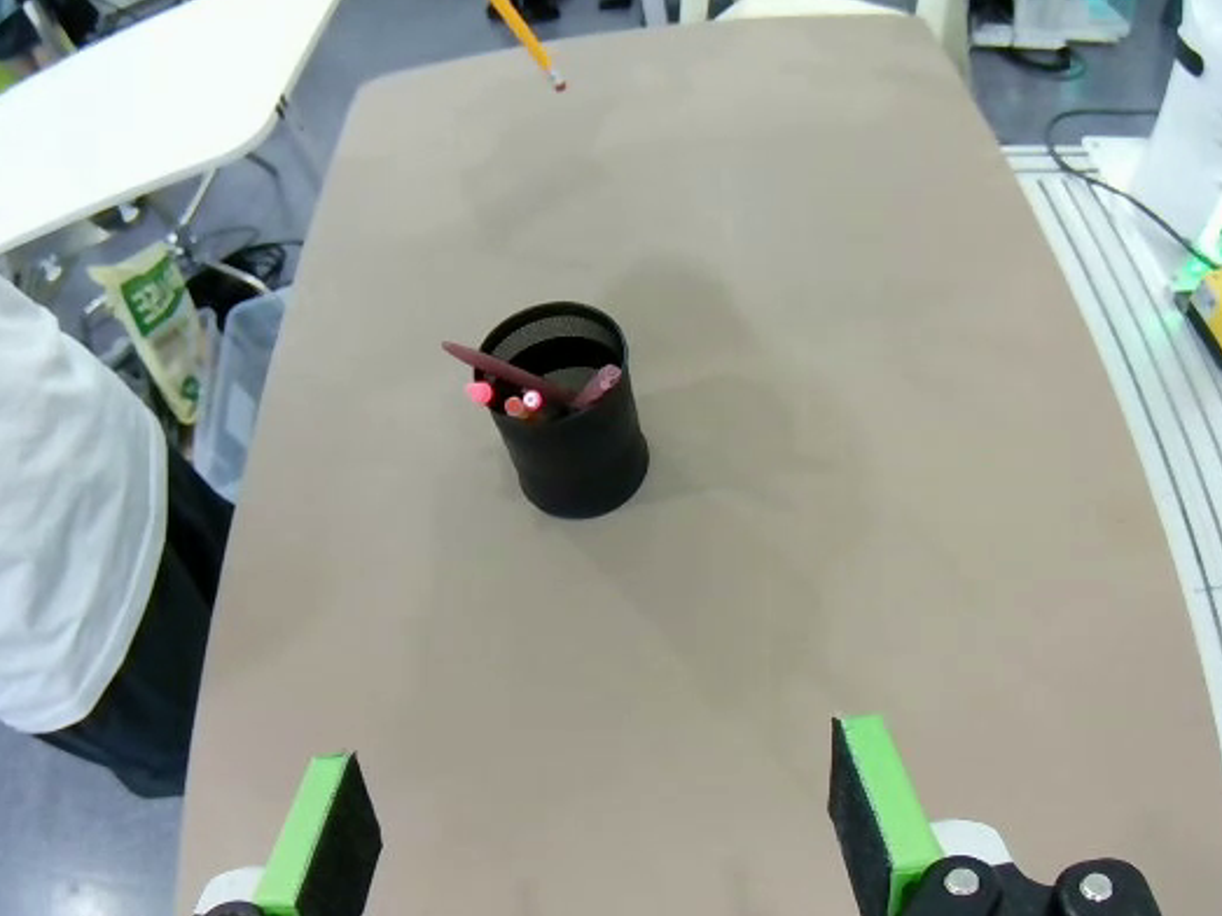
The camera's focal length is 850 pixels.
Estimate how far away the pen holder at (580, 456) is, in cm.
49.7
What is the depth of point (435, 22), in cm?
265.0
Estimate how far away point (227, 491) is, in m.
1.598
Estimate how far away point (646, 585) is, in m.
0.478
